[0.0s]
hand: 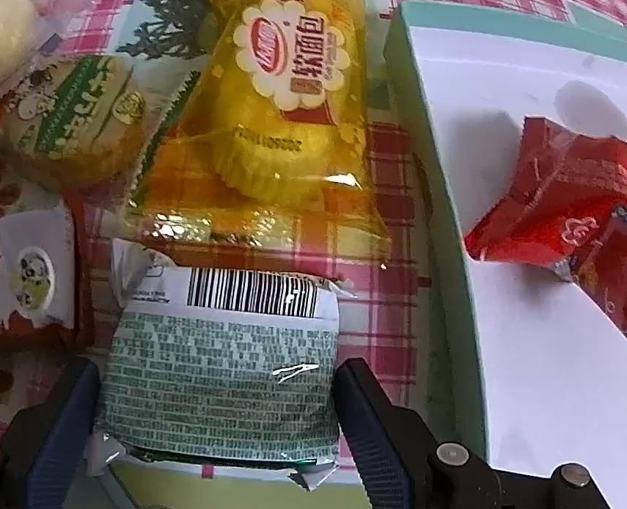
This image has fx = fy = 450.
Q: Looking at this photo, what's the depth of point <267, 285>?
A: 11.3 cm
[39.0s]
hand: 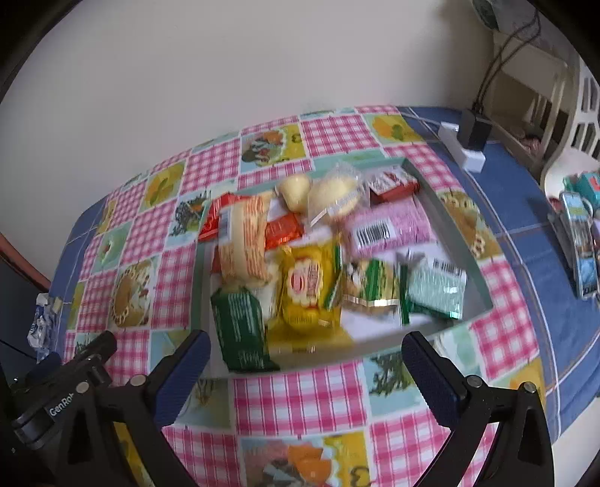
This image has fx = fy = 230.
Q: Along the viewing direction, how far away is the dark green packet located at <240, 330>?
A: 18.6 cm
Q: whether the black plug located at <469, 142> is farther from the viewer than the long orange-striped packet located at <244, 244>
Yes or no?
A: yes
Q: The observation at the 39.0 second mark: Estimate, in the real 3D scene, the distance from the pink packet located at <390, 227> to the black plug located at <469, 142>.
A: 23.9 cm
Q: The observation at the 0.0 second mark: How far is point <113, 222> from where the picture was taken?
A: 14.1 cm
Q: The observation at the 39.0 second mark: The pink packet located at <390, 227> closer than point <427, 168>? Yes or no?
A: yes
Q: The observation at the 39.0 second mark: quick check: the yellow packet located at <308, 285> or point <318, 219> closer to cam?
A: the yellow packet located at <308, 285>
